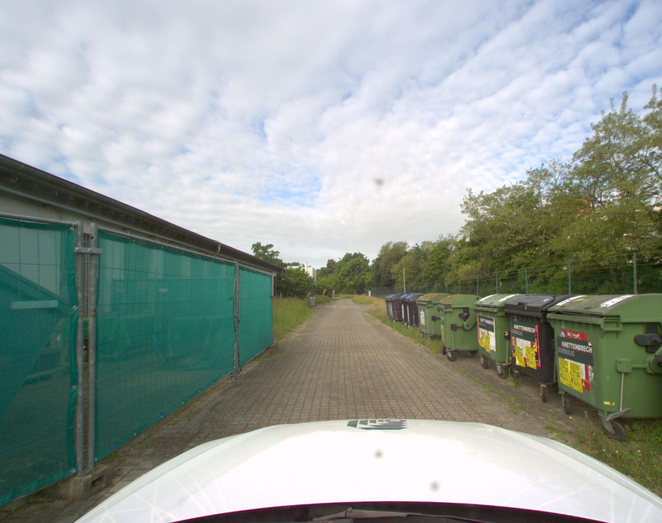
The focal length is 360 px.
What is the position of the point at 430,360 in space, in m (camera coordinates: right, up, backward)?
(2.16, -2.11, -7.41)

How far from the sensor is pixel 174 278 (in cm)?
430

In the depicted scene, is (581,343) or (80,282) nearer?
(80,282)

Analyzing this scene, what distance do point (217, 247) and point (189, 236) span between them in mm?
3930

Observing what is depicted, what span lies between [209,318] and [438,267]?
64.6m

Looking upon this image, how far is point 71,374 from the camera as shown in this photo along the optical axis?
9.27ft

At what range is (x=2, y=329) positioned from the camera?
2.51 meters

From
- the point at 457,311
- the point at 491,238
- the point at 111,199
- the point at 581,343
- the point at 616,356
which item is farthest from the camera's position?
the point at 491,238

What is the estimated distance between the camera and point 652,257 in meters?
19.5

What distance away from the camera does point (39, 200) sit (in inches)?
342

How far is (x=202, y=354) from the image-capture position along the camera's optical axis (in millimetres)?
4871

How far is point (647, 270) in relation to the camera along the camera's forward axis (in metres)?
21.6

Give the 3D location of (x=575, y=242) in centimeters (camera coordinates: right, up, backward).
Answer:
(1793, 136, -2450)

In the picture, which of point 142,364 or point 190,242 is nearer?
point 142,364

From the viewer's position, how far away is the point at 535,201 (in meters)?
39.9

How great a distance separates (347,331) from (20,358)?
11.7 meters

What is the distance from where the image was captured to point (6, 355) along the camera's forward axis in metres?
2.51

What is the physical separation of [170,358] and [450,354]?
5.61 meters

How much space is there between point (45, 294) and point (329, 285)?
74991 millimetres

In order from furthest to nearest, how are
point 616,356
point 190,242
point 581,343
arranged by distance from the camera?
point 190,242 > point 581,343 > point 616,356

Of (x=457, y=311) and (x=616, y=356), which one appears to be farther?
(x=457, y=311)

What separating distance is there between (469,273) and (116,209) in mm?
43987

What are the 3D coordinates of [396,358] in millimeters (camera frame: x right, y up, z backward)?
(1481, -2121, -7660)
